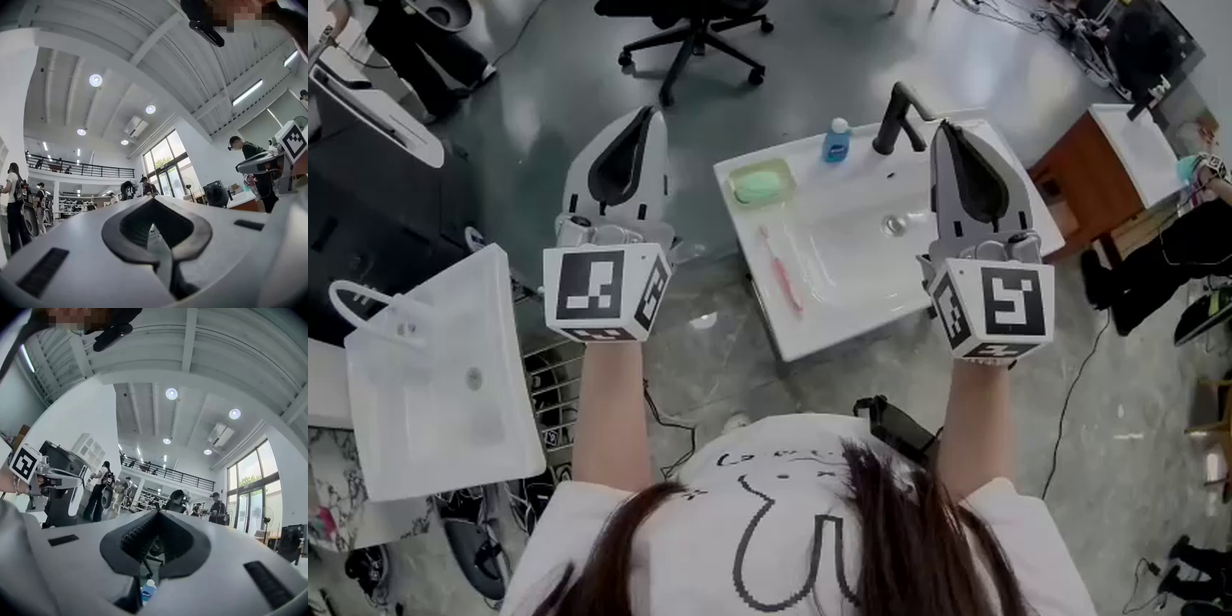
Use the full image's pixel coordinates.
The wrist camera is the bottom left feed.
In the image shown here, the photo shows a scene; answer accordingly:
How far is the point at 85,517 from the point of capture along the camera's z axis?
1604mm

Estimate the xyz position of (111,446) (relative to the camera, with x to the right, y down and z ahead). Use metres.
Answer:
(-1.725, -0.637, 3.566)

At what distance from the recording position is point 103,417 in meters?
2.637

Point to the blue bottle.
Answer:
[147,590]

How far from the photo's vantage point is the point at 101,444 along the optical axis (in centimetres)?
290.7

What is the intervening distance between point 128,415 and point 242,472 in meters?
8.429

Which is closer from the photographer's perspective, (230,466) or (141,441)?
(230,466)

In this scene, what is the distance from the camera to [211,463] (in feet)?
22.029

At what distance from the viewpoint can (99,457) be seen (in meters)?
2.824

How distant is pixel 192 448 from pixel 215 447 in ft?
6.295

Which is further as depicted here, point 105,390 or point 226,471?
point 226,471

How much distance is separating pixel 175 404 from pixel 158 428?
93.78 inches

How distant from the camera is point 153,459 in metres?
7.619

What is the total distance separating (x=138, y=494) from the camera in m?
5.956

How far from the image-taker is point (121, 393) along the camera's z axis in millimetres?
4801

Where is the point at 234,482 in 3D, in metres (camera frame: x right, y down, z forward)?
(4.876, 1.202, 4.296)

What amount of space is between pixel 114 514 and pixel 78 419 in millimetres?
3333

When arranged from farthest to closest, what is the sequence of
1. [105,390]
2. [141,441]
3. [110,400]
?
1. [141,441]
2. [110,400]
3. [105,390]
